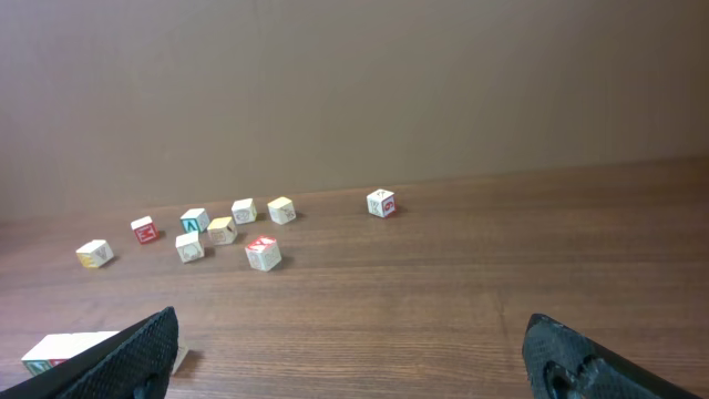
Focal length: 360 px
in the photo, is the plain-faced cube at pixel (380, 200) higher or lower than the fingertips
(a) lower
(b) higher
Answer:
b
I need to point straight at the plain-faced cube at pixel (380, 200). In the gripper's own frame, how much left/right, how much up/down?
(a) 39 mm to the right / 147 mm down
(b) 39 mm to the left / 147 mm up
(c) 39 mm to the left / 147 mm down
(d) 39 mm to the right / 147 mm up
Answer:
a
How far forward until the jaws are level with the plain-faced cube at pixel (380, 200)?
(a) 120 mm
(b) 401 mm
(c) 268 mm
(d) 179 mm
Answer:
b
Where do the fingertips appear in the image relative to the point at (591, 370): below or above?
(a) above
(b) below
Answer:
a
